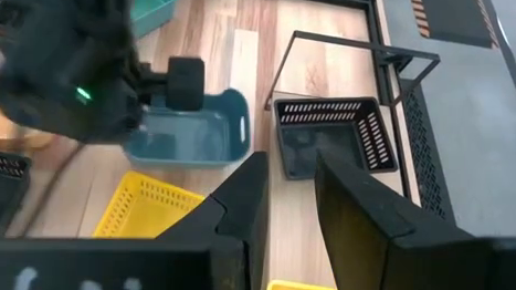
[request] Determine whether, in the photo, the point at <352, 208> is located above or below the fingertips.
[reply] below
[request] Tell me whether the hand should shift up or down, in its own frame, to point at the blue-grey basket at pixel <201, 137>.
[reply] down
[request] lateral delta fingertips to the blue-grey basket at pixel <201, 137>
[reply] left: 9.6 centimeters
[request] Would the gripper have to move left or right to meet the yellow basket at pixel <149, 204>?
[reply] left
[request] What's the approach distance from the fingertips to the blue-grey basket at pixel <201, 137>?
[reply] 38.0 centimeters
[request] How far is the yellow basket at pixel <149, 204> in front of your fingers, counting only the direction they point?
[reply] 31.2 centimeters
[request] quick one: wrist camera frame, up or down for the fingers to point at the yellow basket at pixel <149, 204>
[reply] down
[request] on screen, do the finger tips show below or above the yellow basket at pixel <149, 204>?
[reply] above
